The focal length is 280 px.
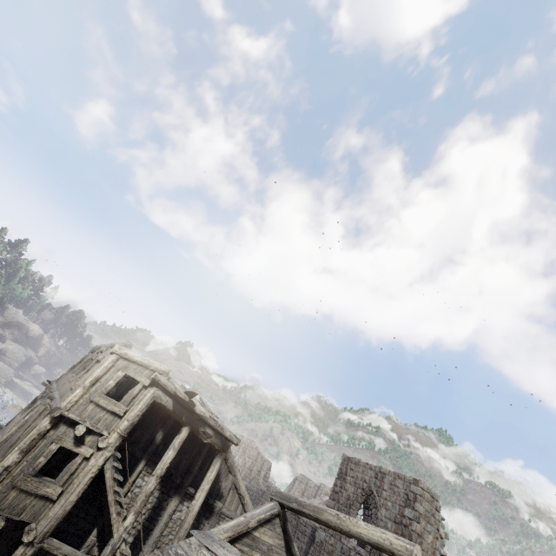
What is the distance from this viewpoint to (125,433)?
10578 mm

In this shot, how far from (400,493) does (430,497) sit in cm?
161

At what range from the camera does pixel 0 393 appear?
4581 cm

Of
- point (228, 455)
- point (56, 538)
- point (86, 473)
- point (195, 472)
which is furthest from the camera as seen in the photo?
point (228, 455)

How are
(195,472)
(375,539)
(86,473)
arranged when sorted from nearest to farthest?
(375,539) → (86,473) → (195,472)

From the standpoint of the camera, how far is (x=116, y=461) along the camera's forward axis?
10.5 meters

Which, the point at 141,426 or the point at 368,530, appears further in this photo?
the point at 141,426

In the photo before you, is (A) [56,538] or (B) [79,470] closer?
(B) [79,470]

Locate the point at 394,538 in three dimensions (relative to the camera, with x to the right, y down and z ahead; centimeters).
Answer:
(289, 645, 689)

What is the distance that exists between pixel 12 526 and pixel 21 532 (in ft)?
1.21

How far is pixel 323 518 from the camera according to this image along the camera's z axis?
825cm

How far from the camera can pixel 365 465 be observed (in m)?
18.6

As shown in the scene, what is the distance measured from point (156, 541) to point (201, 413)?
20.9 feet

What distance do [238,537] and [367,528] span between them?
12.5 feet

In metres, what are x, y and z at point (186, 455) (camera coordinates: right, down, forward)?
(-4.55, 8.82, 13.80)

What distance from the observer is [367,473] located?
1809 cm

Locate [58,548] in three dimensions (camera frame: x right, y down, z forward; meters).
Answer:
(-6.94, 8.56, 8.79)

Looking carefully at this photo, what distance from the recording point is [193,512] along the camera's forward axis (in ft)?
37.7

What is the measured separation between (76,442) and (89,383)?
1947 mm

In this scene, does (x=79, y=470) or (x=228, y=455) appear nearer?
(x=79, y=470)

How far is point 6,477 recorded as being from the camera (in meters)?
8.55

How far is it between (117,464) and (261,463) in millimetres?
39528

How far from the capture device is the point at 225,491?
14.5 meters
